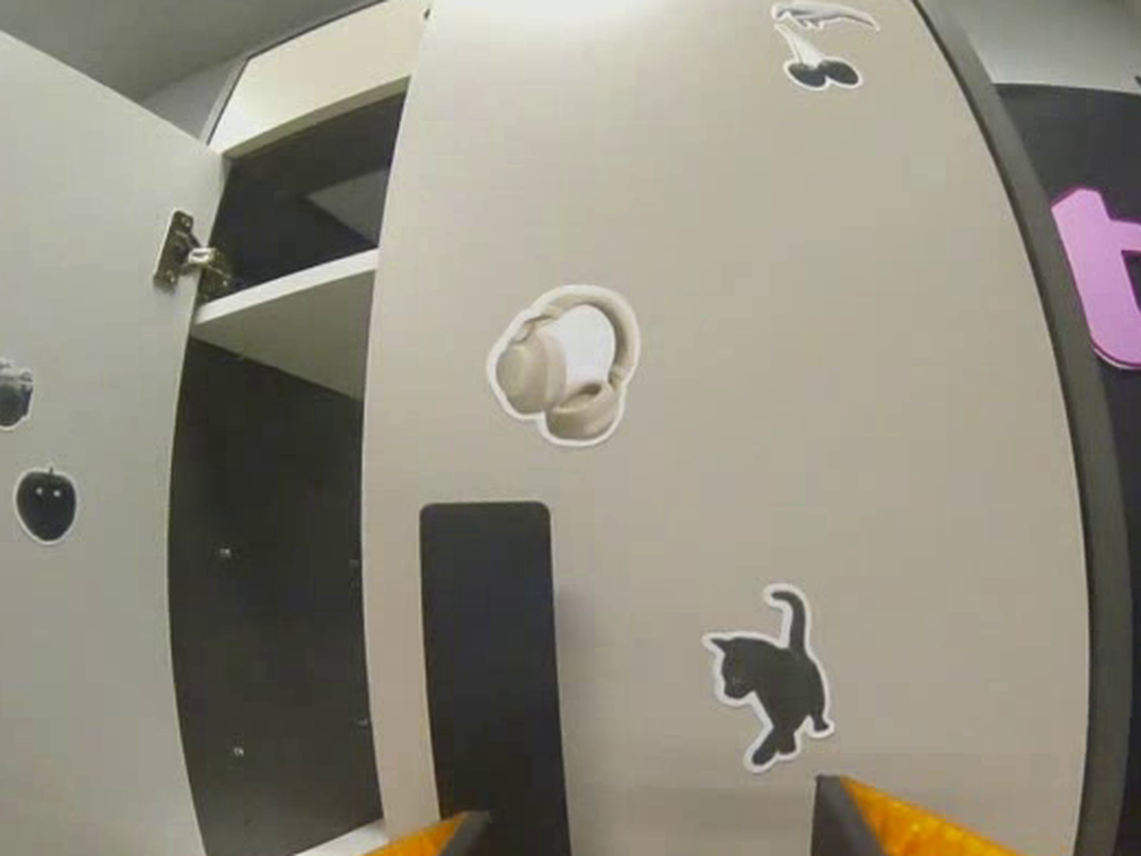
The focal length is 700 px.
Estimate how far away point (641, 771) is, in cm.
23.6
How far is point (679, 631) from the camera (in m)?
0.24
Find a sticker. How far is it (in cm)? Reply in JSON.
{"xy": [771, 672], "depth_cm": 23.7}
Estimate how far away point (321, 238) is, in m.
0.54
